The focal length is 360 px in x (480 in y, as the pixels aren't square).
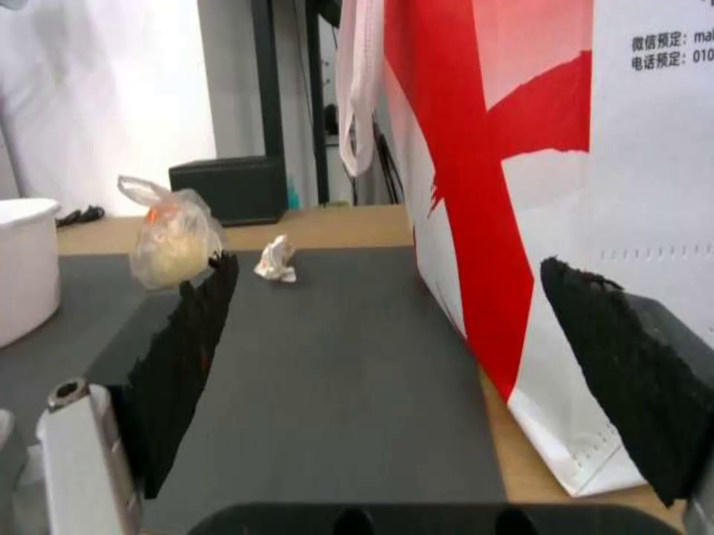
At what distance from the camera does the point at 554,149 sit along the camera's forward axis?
6.54 inches

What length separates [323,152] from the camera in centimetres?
150.2

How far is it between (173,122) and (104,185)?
0.769 feet

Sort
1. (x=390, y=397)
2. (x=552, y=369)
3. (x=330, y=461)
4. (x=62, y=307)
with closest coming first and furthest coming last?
(x=552, y=369)
(x=330, y=461)
(x=390, y=397)
(x=62, y=307)

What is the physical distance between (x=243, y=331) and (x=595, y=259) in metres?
0.311

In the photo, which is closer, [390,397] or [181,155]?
[390,397]

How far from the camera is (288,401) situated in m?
0.276

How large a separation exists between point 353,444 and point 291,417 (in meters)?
0.053

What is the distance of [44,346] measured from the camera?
0.363 m

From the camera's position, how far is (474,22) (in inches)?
7.11

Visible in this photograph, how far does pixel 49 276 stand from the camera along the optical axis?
40.2cm

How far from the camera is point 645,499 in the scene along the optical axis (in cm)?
17.9

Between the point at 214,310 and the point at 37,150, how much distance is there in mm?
1123

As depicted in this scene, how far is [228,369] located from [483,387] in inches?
8.32

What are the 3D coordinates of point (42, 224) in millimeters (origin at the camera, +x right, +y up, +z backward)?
(-334, 33, -383)

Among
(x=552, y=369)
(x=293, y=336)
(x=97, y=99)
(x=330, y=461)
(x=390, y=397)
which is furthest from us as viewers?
(x=97, y=99)

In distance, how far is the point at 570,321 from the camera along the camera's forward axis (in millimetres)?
109

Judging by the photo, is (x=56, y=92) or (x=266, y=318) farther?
(x=56, y=92)

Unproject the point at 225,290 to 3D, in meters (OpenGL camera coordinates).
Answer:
(-0.042, -0.006, -0.117)

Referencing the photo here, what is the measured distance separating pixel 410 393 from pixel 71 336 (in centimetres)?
36.0

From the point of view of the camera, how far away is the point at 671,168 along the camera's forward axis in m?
0.158

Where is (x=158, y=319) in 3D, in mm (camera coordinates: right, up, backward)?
(-49, -10, -88)
